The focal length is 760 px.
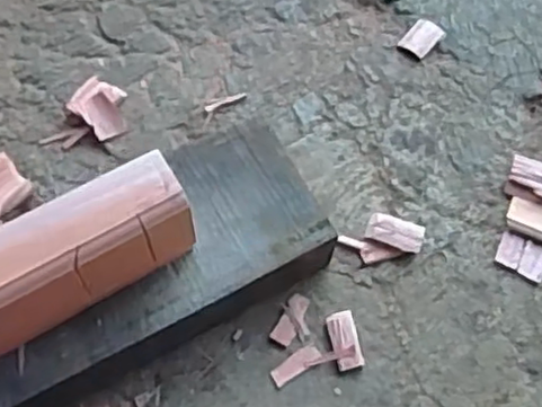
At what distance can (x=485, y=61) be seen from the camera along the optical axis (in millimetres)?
841

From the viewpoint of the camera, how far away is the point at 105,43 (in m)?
0.856

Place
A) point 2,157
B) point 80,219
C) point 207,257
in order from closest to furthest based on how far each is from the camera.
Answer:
point 80,219 → point 207,257 → point 2,157

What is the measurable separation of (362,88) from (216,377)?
1.142ft

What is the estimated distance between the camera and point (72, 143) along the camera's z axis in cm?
78.8

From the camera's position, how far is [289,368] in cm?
68.4

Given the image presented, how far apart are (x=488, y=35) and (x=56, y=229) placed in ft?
1.782

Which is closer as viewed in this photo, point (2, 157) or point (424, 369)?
point (424, 369)

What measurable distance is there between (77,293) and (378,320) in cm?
27.1

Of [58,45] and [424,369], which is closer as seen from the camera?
[424,369]

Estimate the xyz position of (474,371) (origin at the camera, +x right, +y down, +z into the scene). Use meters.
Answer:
(0.186, 0.153, 0.685)

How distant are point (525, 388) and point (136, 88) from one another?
49.5 centimetres

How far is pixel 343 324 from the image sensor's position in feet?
2.293

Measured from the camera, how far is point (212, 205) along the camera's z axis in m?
0.693

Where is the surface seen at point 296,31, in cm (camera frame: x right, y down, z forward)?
(3.0, -19.4, 86.3)

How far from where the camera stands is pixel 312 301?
71.3 cm

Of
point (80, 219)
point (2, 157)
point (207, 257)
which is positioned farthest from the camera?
point (2, 157)

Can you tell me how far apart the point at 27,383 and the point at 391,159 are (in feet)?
1.333

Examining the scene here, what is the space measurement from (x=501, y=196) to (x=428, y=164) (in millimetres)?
81

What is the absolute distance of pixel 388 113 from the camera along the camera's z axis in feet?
2.668

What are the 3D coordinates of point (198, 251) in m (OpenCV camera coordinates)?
(-0.062, 0.042, 0.674)

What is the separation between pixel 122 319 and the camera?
64.3 cm

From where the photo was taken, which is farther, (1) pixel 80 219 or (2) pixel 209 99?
(2) pixel 209 99
